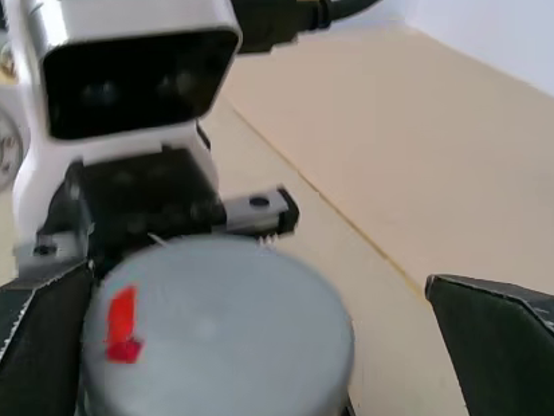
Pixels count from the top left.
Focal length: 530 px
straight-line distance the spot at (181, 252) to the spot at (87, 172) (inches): 1.7
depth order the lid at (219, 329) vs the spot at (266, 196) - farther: spot at (266, 196)
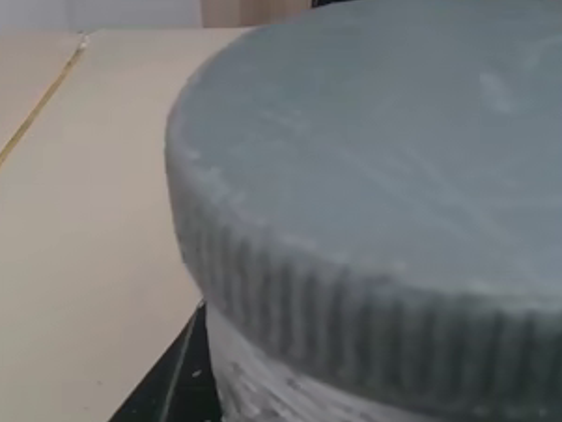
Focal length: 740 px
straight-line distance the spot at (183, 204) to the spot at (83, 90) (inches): 20.1
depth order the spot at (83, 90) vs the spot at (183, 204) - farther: spot at (83, 90)
